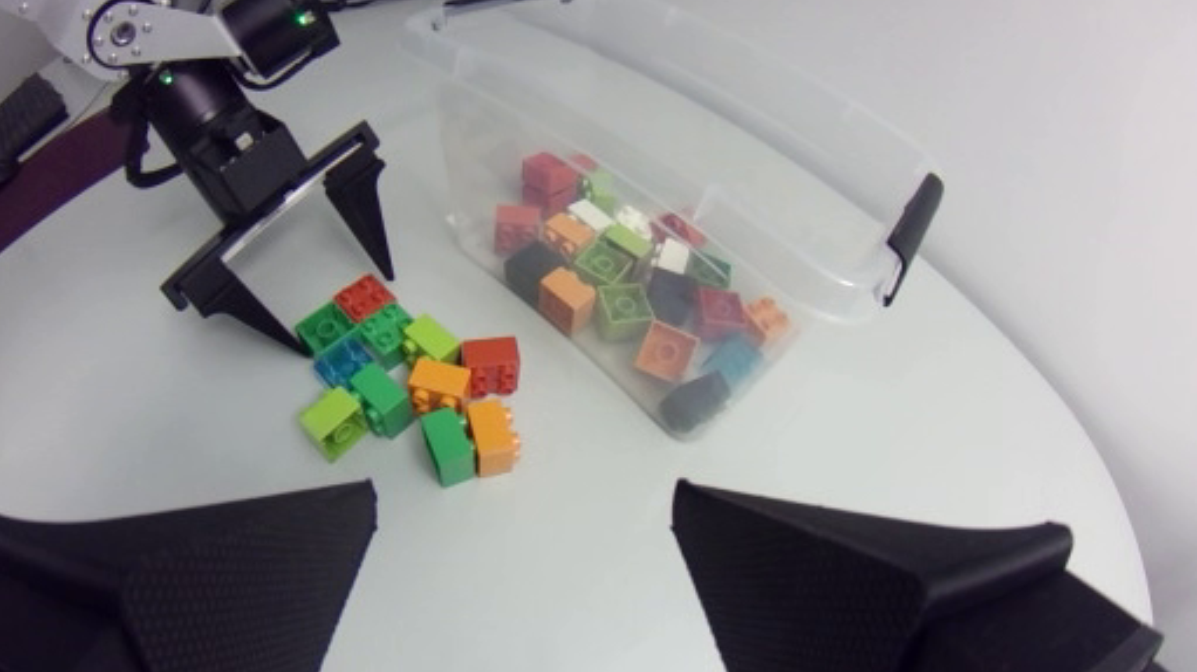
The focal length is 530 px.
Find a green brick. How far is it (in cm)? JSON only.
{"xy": [331, 417], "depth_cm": 27.2}
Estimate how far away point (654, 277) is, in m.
0.243
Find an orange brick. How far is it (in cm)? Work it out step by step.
Location: (565, 298)
Edges: (541, 281), (589, 319)
Apparent size = √((589 - 541)² + (319 - 281)²) = 61 px
Physical size ≈ 3.9 cm
Distance = focal length × physical size / apparent size = 530 × 3.9 / 61 = 33.9 cm
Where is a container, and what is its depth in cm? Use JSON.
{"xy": [689, 200], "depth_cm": 18.1}
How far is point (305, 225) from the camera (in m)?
0.402
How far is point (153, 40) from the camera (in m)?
0.178
